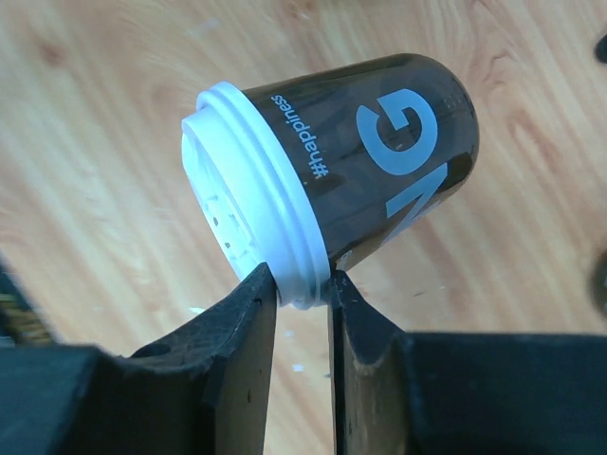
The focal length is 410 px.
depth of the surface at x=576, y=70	26cm
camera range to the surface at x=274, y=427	30cm
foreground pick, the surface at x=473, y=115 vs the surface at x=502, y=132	the surface at x=473, y=115
